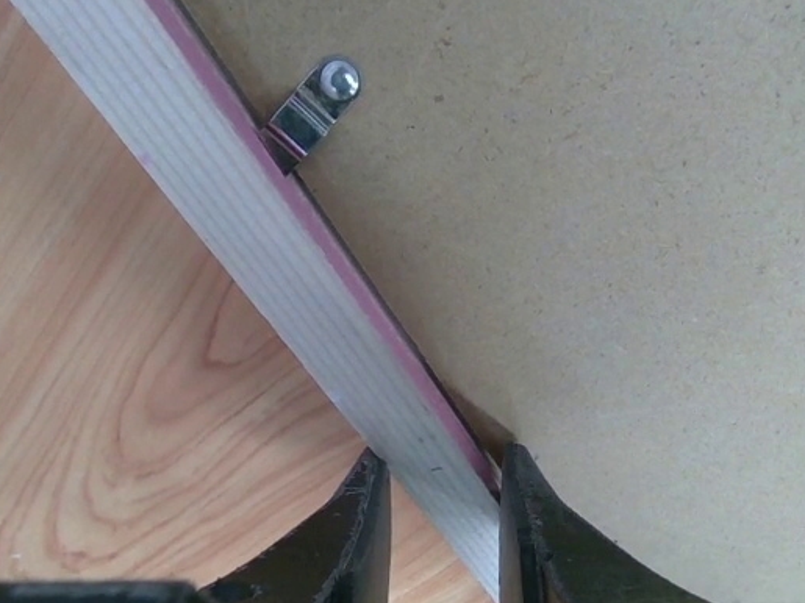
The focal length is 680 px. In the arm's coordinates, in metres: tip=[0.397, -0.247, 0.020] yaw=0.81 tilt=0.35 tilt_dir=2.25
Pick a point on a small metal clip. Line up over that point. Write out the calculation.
Small metal clip: pixel (302, 122)
Going straight down, the gripper lands at: (448, 453)
Offset right in the image ~ -0.026 m
Offset up in the image ~ 0.069 m
Image right, in the arm's axes = (cos(yaw), sin(yaw)) = (cos(0.81), sin(0.81)) = (0.689, 0.724)
Image up, in the arm's axes = (-sin(yaw), cos(yaw)) = (-0.724, 0.689)
Move = offset right * image right + offset up * image up = -0.026 * (0.689, 0.724) + 0.069 * (-0.724, 0.689) = (-0.068, 0.029) m
Target = tip + move = (0.397, -0.247) + (-0.068, 0.029) = (0.329, -0.218) m
Distance to move = sqrt((-0.068)**2 + 0.029**2) = 0.074 m
Lined up before moving (within 0.02 m)? 0.074 >= 0.02, so no
